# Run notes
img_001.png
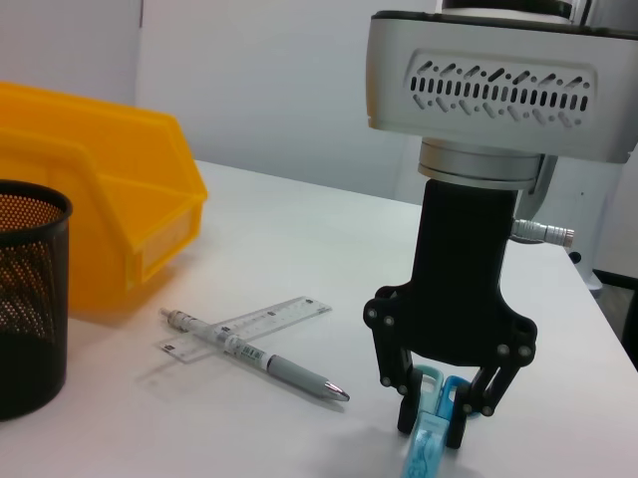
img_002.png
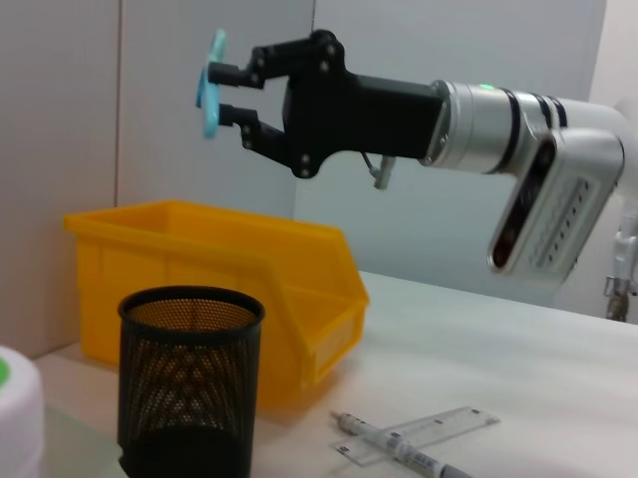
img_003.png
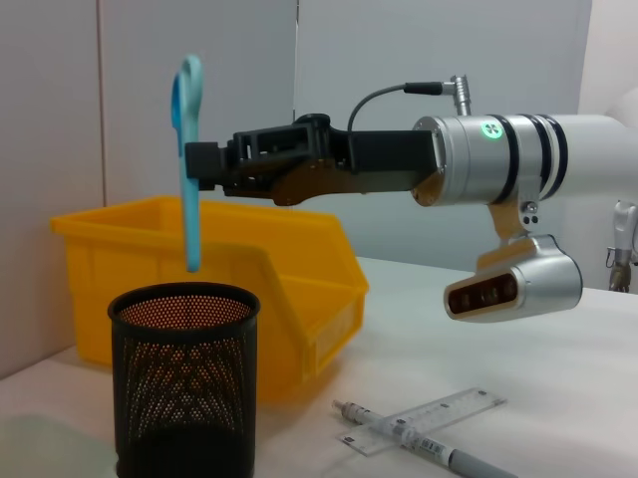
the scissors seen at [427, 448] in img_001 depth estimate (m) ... 0.332
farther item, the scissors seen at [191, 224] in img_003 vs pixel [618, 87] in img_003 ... pixel [618, 87] in img_003
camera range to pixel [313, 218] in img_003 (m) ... 0.526
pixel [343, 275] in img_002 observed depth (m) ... 0.535
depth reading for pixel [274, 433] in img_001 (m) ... 0.335
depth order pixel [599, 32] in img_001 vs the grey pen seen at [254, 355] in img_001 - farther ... grey pen seen at [254, 355] in img_001
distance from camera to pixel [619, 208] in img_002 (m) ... 2.325
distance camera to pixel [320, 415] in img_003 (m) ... 0.431
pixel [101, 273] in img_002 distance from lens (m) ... 0.479
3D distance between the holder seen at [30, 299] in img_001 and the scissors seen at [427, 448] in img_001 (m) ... 0.220
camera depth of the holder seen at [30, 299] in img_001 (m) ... 0.300
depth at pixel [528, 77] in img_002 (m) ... 0.845
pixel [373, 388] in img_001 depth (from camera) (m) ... 0.391
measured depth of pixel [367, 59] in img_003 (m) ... 0.871
